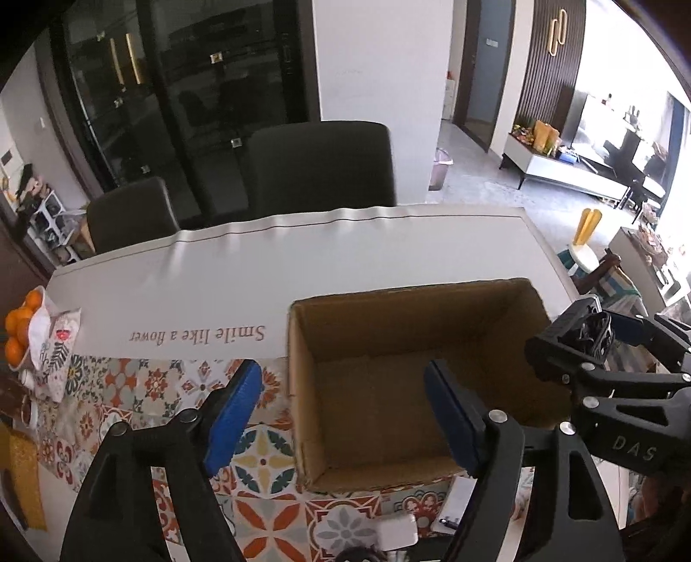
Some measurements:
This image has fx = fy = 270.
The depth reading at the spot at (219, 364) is 0.34 m.
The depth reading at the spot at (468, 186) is 1.83 m.
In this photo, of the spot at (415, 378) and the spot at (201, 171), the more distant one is the spot at (201, 171).
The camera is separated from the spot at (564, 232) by 1.54 m.
